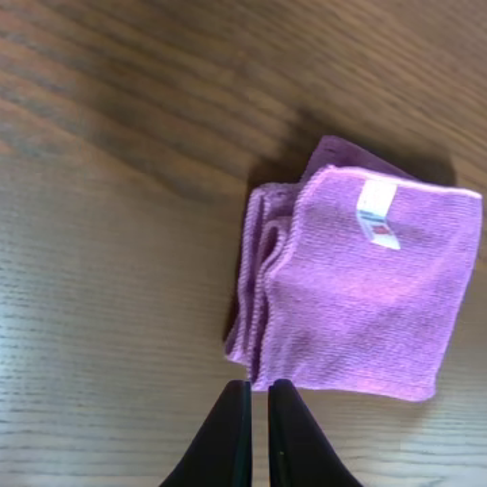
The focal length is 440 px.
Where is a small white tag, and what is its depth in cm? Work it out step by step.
Location: (379, 190)
Endpoints: (375, 180), (379, 244)
Apparent span = √((379 − 375)² + (244 − 180)²) = 64 px
Physical span ≈ 3.4 cm
Distance = focal length × physical span ÷ apparent span = 440 × 3.4 ÷ 64 = 23.4 cm
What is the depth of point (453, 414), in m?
0.361
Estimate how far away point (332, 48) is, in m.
0.248
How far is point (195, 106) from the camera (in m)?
0.221
